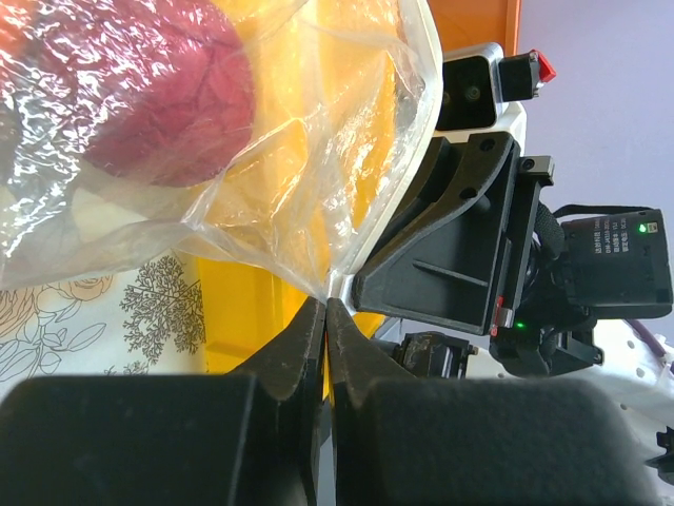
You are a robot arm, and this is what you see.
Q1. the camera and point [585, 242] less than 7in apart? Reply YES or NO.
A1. NO

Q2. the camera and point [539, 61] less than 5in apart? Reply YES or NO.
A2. NO

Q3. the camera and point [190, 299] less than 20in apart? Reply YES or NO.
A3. YES

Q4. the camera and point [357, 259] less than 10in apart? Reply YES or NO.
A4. YES

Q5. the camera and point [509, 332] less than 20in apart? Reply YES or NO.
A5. YES

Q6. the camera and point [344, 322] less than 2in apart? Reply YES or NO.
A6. NO

